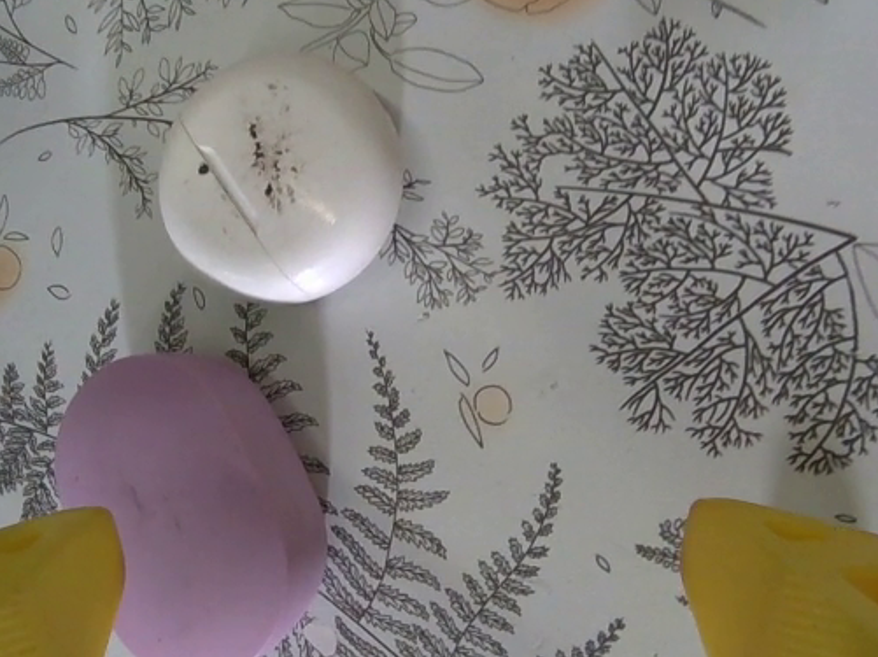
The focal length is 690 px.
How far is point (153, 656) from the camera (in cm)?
12.0
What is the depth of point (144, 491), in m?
0.121
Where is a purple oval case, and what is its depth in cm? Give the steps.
Pixel: (193, 531)
Opposite edges: (128, 358), (257, 656)
Size in pixels = √((257 - 128)² + (656 - 358)²) = 325 px
Physical size ≈ 5.8 cm
Distance = focal length × physical size / size in pixels = 690 × 5.8 / 325 = 12.3 cm
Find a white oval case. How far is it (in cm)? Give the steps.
Pixel: (281, 174)
Opposite edges: (280, 55), (280, 302)
Size in pixels = 302 - 55 = 247 px
Physical size ≈ 4.7 cm
Distance = focal length × physical size / size in pixels = 690 × 4.7 / 247 = 13.1 cm
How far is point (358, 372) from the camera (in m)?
0.139
